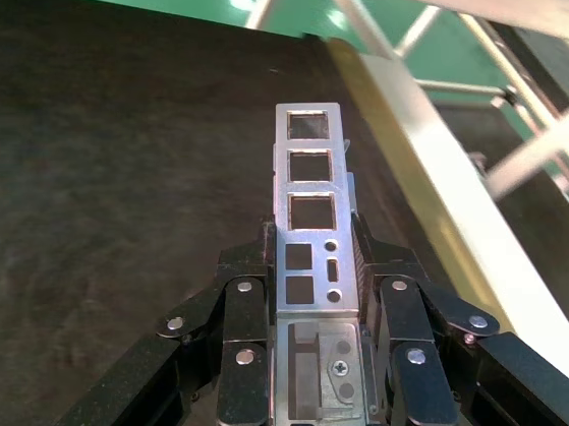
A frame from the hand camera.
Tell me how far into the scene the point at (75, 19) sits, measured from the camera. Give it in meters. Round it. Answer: 0.34 meters
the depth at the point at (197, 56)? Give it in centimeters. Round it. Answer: 38 centimeters
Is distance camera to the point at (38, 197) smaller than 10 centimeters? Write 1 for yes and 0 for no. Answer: 0
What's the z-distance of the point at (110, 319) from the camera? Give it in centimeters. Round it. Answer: 24 centimeters
